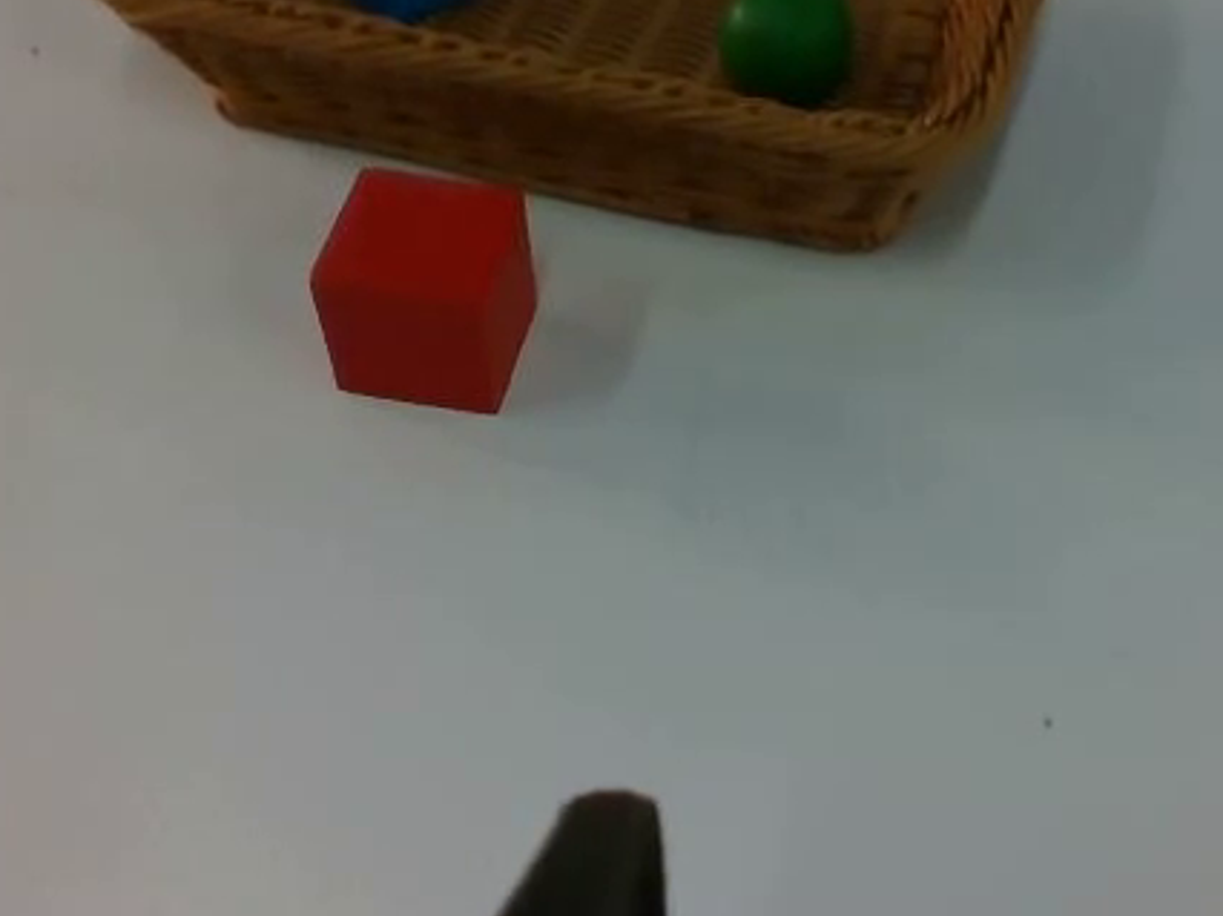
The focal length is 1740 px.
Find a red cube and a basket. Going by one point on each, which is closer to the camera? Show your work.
Red cube: at (429, 291), depth ≈ 48.0 cm
Basket: at (572, 136), depth ≈ 54.0 cm
Depths: 48.0 < 54.0
Answer: red cube
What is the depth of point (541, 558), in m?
0.483
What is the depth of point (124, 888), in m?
0.419
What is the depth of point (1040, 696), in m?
0.458
